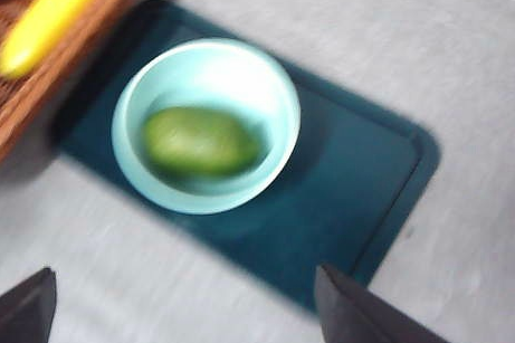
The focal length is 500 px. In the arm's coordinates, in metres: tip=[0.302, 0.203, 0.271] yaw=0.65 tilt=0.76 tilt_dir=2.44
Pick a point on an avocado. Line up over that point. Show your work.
Avocado: pixel (200, 142)
Where the gripper would land: (252, 329)
Offset right in the picture ≈ -0.026 m
Offset up in the picture ≈ 0.114 m
Picture right, in the arm's axes = (cos(yaw), sin(yaw)) = (cos(0.65), sin(0.65)) = (0.796, 0.605)
Picture up, in the arm's axes = (-sin(yaw), cos(yaw)) = (-0.605, 0.796)
Move = offset right · picture right + offset up · picture up = -0.026 · (0.796, 0.605) + 0.114 · (-0.605, 0.796) = (-0.090, 0.075) m
Goal = tip + move = (0.302, 0.203) + (-0.090, 0.075) = (0.212, 0.278) m
Length of the move = √((-0.090)² + 0.075²) = 0.117 m
Lined up to begin with (within 0.02 m)? 0.117 ≥ 0.02, so no
